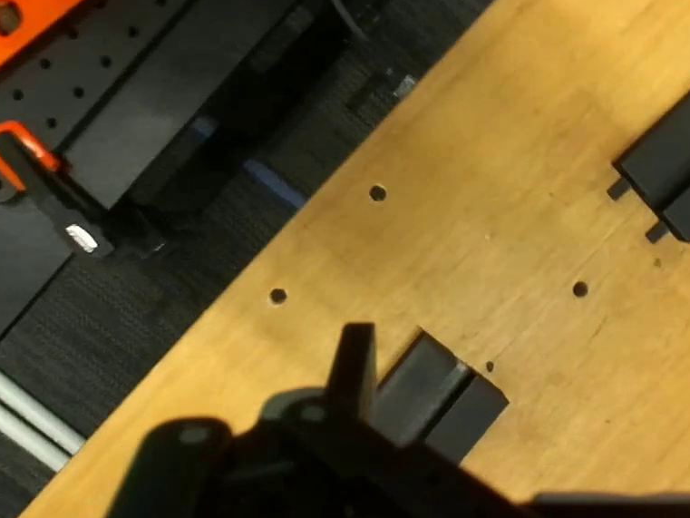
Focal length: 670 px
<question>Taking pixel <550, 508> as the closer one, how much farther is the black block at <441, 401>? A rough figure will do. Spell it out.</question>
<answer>Twenty-eight centimetres</answer>
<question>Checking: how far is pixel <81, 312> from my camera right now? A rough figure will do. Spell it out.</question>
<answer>One hundred twenty-eight centimetres</answer>
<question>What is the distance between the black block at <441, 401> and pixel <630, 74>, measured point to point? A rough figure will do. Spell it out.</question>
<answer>Twenty-one centimetres</answer>
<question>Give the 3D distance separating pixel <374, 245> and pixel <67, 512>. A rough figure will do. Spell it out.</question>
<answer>Twenty-three centimetres</answer>
